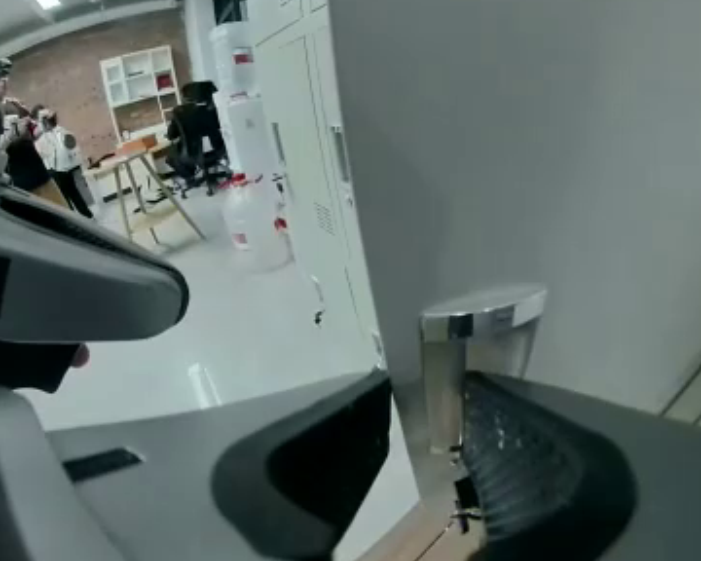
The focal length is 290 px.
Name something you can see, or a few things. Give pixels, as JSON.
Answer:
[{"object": "open door", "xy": [575, 73]}]

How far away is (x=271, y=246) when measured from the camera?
166.1cm

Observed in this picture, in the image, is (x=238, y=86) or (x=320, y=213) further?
(x=238, y=86)

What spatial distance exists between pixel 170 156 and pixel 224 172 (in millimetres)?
804

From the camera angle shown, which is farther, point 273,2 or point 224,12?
point 224,12

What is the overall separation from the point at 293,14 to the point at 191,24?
440.2 cm

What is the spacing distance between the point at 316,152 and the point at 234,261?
1572 millimetres

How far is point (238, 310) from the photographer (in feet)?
5.079

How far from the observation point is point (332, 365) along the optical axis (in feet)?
3.772

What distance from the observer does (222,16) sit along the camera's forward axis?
2651 millimetres

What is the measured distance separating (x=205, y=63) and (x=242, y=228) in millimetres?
3240

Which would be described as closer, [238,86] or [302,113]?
[302,113]

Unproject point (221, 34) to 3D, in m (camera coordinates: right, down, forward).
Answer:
(-0.873, -1.409, 1.388)

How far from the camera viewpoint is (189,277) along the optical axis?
192.1 cm

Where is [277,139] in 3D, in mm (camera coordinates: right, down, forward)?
(-188, -331, 666)

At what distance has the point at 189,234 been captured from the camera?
2511mm

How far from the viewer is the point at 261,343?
1.334 metres

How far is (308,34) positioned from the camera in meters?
0.368
